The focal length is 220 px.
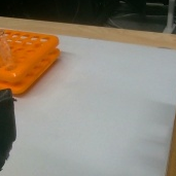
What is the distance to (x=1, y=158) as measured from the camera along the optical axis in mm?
79

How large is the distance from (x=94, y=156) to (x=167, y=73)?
0.184 meters

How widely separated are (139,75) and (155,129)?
4.33 inches

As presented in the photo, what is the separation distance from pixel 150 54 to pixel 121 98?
0.421ft

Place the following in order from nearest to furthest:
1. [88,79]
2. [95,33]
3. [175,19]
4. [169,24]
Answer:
[88,79] → [95,33] → [169,24] → [175,19]

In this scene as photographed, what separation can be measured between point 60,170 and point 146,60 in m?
0.238

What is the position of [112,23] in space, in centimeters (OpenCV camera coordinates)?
(22.0, -57.1, 195.2)

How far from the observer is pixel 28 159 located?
0.268 m

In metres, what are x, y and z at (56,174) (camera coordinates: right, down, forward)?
(-0.034, 0.094, 0.247)

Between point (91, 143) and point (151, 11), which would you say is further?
point (151, 11)

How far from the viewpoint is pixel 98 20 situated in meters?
1.847

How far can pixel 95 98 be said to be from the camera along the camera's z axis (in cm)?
33.1

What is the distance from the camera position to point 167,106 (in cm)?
29.9

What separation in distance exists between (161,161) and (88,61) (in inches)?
8.94

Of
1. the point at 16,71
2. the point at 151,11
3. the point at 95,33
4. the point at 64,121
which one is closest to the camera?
the point at 64,121

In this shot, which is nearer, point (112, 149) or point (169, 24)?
point (112, 149)

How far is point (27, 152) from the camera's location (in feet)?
0.899

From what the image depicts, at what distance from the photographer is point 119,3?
7.138 ft

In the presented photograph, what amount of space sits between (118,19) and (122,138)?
6.185ft

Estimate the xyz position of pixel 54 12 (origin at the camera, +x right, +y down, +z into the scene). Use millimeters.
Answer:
(-239, -553, 1651)

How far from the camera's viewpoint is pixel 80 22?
166.4 centimetres

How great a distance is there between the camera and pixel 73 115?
31.0 cm

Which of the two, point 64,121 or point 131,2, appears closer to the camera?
point 64,121
